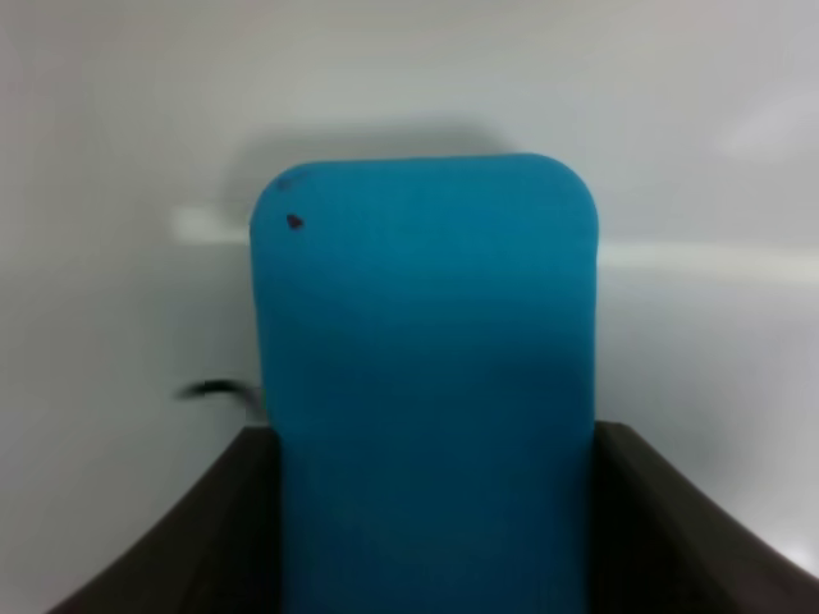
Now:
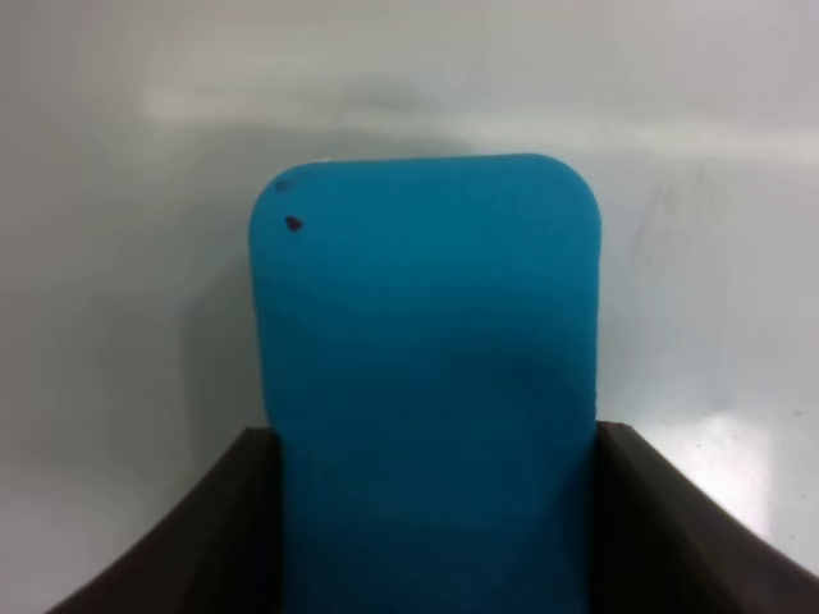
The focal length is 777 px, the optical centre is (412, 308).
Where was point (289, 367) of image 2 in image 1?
moved
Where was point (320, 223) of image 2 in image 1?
moved
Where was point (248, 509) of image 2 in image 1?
on the gripper
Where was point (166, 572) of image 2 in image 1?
on the gripper
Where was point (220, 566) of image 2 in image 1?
on the gripper
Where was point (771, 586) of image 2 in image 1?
on the gripper
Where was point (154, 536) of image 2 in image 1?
on the gripper
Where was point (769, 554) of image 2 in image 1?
on the gripper
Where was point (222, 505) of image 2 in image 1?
on the gripper
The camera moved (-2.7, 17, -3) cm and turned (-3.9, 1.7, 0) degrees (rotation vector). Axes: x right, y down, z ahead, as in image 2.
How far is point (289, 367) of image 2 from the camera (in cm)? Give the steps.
Same point in image 1: it moved, so can't triangulate
Depth: about 12.4 cm
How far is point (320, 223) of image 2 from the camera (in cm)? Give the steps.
Same point in image 1: it moved, so can't triangulate
Depth: about 12.0 cm
